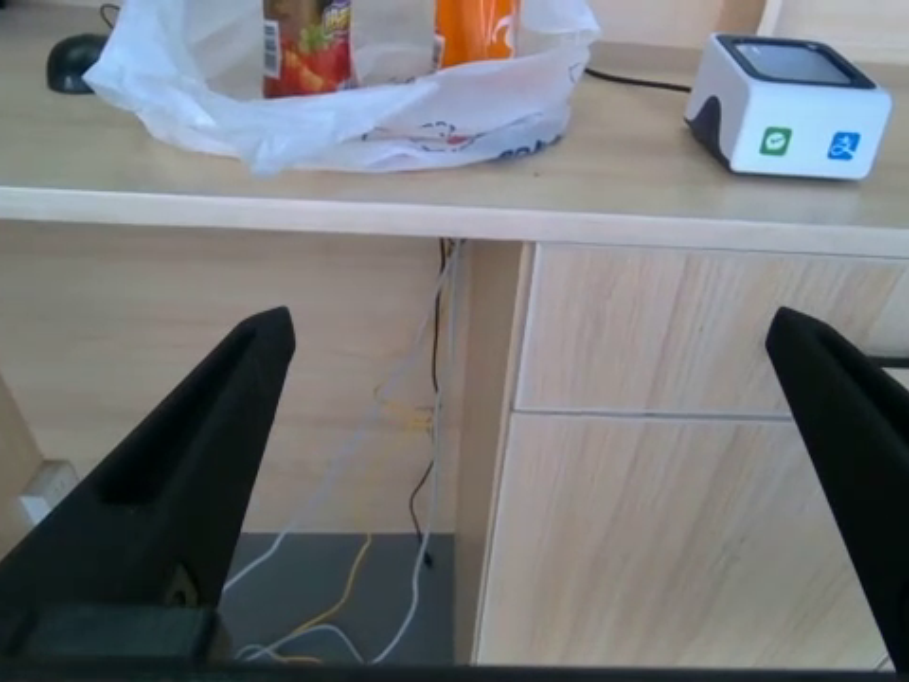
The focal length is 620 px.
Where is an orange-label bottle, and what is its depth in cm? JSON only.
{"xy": [476, 29], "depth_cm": 41.8}
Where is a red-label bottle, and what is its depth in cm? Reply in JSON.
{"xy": [305, 44], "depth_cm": 37.8}
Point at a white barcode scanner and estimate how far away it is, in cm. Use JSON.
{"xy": [786, 108], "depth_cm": 38.4}
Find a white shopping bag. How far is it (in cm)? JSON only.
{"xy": [358, 105], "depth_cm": 30.6}
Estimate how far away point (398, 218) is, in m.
0.353
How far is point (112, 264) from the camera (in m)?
0.863
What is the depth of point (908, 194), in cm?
39.9
